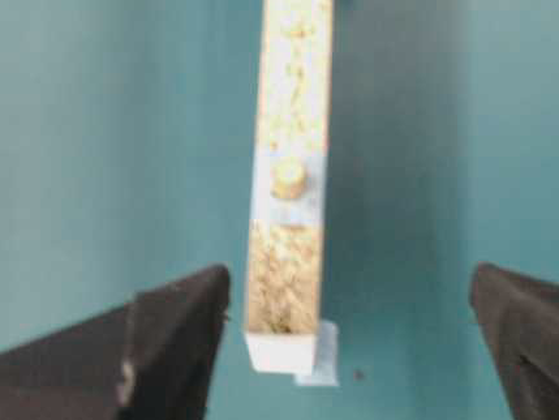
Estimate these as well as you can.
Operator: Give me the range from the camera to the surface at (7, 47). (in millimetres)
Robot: 291 millimetres.
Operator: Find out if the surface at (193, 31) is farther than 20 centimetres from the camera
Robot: Yes.
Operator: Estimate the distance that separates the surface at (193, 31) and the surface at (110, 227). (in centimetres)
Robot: 7.5 centimetres.
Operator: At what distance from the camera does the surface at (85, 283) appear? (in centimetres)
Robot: 25.6 centimetres.
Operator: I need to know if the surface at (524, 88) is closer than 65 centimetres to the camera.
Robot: Yes.
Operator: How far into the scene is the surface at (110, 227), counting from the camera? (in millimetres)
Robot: 264 millimetres.
